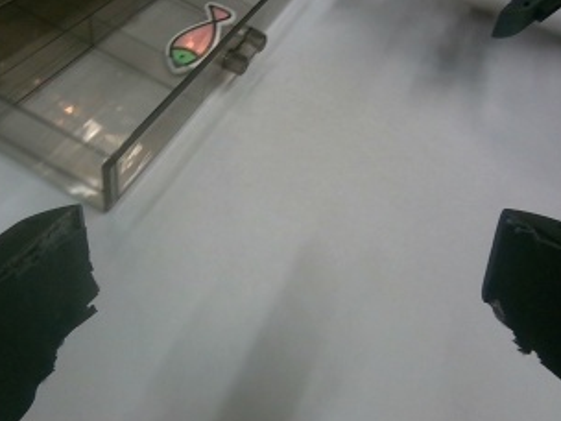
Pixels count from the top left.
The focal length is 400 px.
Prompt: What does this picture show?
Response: A robot gripper's dark jaws are over a white surface, near an open see-through drawer with a fish-shaped item in it.

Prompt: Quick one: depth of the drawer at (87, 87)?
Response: Roughly 0.189 m from the viewpoint.

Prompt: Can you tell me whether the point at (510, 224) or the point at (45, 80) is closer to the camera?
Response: That's the point at (510, 224).

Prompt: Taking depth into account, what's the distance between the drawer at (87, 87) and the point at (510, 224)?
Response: Straight line: 0.187 m.

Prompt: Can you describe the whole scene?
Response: A clear, smoky-tinted drawer with a small handle sits at the upper left on a white surface, with a flat pink and green fish-shaped item in it. Two dark gripper jaws with ragged edges come in from the left and right sides. Part of another dark object shows at the top right corner.

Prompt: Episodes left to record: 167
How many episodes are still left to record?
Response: 167 episodes

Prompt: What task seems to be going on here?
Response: Possibly opening or closing a drawer, or moving an item in or out of it.

